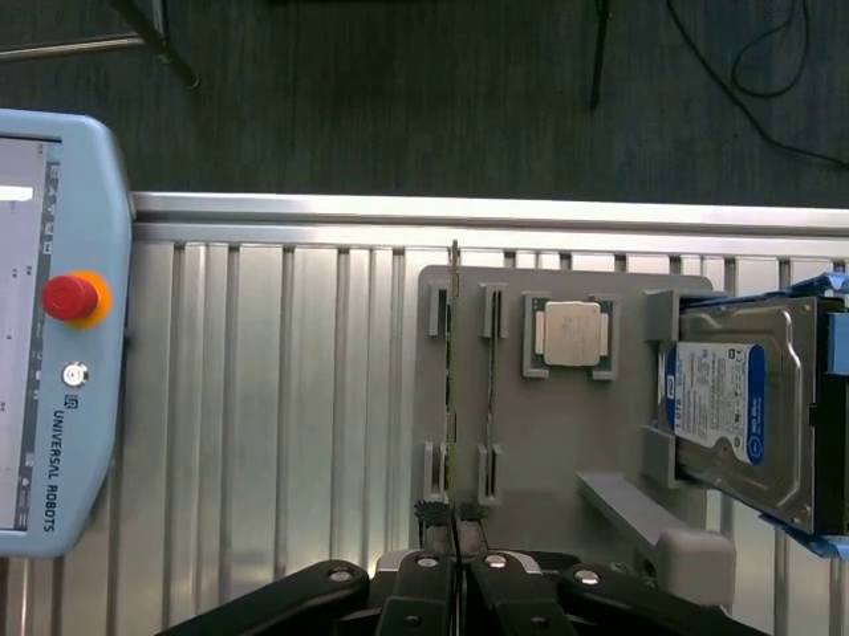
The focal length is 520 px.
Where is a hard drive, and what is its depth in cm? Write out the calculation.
Pixel: (736, 411)
Opposite edges: (750, 298), (755, 507)
Size in pixels = √((755 − 750)² + (507 − 298)²) = 209 px
Actual size ≈ 10.3 cm
Distance from the camera = focal length × actual size / size in pixels = 520 × 10.3 / 209 = 25.6 cm
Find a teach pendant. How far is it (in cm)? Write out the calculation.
Pixel: (60, 331)
Opposite edges: (65, 114), (65, 551)
Size in pixels = 551 − 114 = 437 px
Actual size ≈ 29.0 cm
Distance from the camera = focal length × actual size / size in pixels = 520 × 29.0 / 437 = 34.5 cm
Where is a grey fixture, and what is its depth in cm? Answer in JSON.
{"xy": [584, 452], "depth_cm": 36.4}
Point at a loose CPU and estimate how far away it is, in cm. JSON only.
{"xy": [573, 331], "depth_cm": 35.2}
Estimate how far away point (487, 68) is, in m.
1.234
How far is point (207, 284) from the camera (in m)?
0.375
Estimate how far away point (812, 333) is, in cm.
22.0
